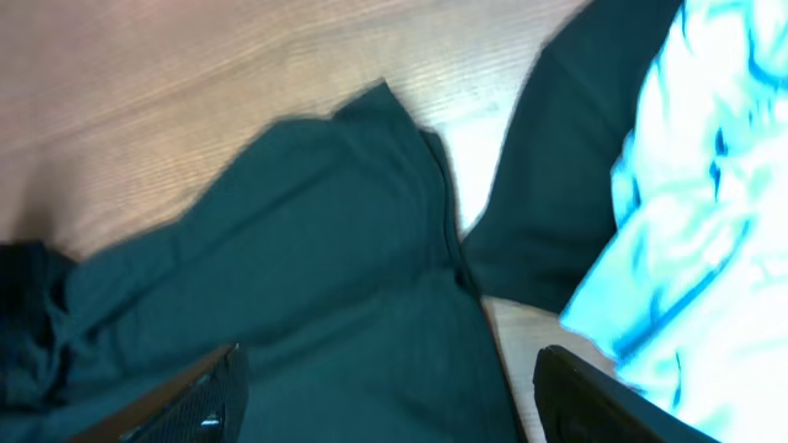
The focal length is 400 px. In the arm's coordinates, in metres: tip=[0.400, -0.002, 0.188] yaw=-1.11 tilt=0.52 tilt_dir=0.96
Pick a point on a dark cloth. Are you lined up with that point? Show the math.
Dark cloth: pixel (539, 235)
Going straight down, the gripper lands at: (464, 277)
Gap right in the picture ~ 0.050 m
Gap up in the picture ~ 0.030 m
Picture right, in the arm's axes = (cos(yaw), sin(yaw)) = (cos(-1.11), sin(-1.11)) = (0.445, -0.896)
Picture up, in the arm's axes = (-sin(yaw), cos(yaw)) = (0.896, 0.445)
Move = gap right * picture right + gap up * picture up = 0.050 * (0.445, -0.896) + 0.030 * (0.896, 0.445) = (0.049, -0.031) m
New position = tip + move = (0.400, -0.002) + (0.049, -0.031) = (0.449, -0.033) m
Distance to move = sqrt(0.049**2 + (-0.031)**2) = 0.058 m
Lined up (within 0.02 m)? 0.058 >= 0.02, so no
